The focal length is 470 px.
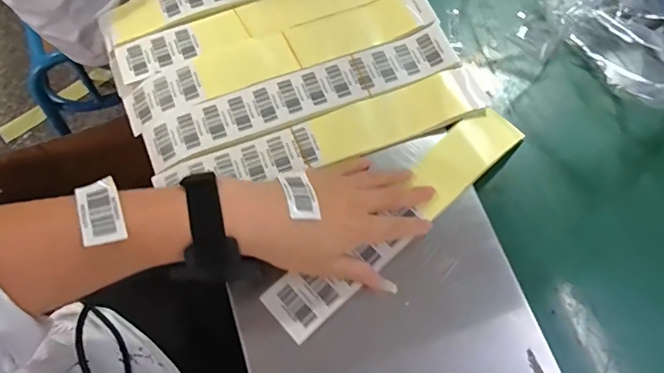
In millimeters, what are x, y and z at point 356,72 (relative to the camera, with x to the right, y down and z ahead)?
(24, -114, 474)

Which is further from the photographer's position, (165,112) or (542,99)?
(542,99)

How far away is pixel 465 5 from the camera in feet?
1.848

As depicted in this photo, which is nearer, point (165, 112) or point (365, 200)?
point (365, 200)

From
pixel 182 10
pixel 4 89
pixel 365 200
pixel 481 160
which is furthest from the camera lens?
pixel 4 89

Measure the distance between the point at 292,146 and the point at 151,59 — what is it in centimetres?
17.6

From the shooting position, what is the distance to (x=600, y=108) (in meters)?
0.510

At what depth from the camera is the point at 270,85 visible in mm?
465

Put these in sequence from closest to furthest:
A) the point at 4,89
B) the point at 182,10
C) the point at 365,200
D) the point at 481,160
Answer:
1. the point at 365,200
2. the point at 481,160
3. the point at 182,10
4. the point at 4,89

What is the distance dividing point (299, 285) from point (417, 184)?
141 millimetres

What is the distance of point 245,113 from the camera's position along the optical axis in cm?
45.5

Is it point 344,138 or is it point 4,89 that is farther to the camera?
point 4,89

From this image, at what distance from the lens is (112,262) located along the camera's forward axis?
1.058 feet

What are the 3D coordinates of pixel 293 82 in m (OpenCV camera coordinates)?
(-0.038, -0.103, 0.468)

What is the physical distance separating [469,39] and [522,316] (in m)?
0.306

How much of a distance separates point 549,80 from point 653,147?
0.409 feet

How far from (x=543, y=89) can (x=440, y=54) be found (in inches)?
5.18

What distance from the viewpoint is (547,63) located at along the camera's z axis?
52.8 centimetres

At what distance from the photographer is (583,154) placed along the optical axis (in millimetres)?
491

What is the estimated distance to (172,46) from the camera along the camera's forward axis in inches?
19.21

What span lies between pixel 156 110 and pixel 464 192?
305mm

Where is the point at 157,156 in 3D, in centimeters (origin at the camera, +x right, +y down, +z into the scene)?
(-16.5, -2.8, 44.9)

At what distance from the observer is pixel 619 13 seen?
504 millimetres
